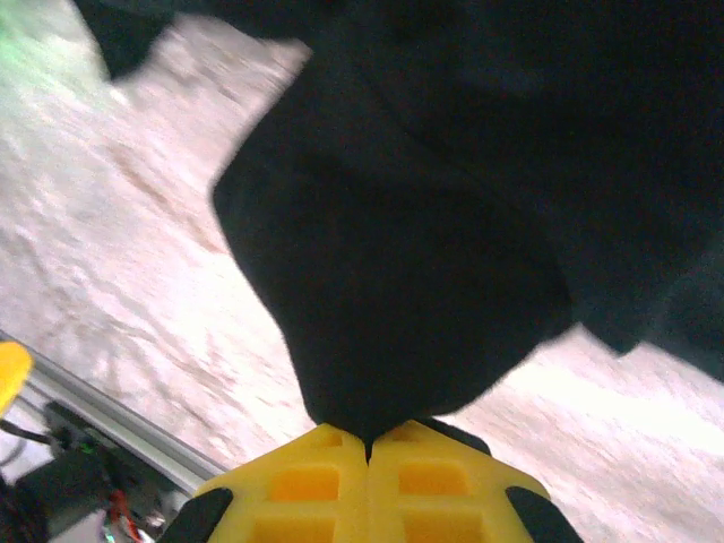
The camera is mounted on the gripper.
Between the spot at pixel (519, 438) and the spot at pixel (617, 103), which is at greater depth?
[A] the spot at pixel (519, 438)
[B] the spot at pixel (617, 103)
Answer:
[A]
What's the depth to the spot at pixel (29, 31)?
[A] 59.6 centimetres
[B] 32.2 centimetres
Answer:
[B]
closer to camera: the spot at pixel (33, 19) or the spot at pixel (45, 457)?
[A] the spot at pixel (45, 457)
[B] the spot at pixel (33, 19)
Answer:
[B]
